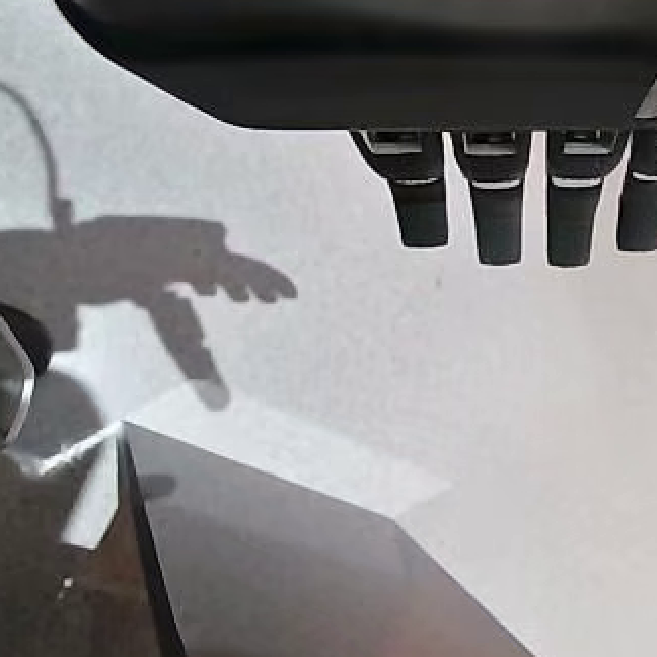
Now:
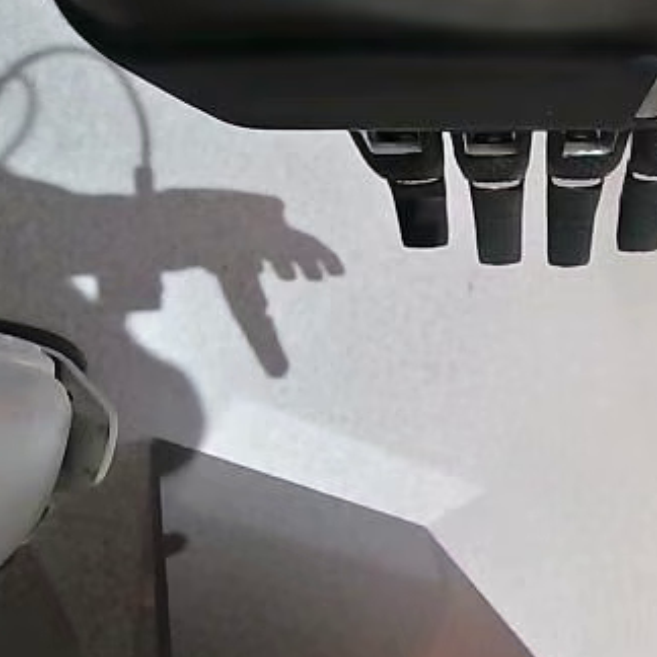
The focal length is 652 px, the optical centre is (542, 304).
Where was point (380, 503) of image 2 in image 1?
[346, 495]
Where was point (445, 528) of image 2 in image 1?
[412, 520]
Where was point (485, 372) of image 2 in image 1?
[453, 367]
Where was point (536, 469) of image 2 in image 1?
[501, 465]
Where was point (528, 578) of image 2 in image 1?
[491, 575]
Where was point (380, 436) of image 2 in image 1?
[348, 427]
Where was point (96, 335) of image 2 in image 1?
[62, 313]
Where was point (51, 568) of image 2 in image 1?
[5, 553]
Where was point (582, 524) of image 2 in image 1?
[545, 521]
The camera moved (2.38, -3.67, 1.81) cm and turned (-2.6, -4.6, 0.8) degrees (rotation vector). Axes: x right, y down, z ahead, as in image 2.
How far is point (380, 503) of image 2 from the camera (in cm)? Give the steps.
Same point in image 1: (346, 495)
Lens distortion: small
Without the rotation = (346, 495) rotated by (2.6, 4.6, -0.8) degrees = (406, 462)
Disparity in y = 462 - 503 = -41 px
Pixels from centre = 462 - 304 = 158 px
Depth = (focal length * move down - pixels from centre * move ahead) / disparity = (652 * (-3.67) - 158 * 1.81) / (-41) = (-2392.84 - 285.98) / (-41) = -2678.82 / (-41) = 65.3 cm
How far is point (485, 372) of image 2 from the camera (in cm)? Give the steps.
Same point in image 1: (453, 367)
Lens distortion: small
Without the rotation = (453, 367) rotated by (2.6, 4.6, -0.8) degrees = (507, 338)
Disparity in y = 338 - 372 = -34 px
Pixels from centre = 338 - 304 = 34 px
Depth = (focal length * move down - pixels from centre * move ahead) / disparity = (652 * (-3.67) - 34 * 1.81) / (-34) = (-2392.84 - 61.54) / (-34) = -2454.38 / (-34) = 72.2 cm
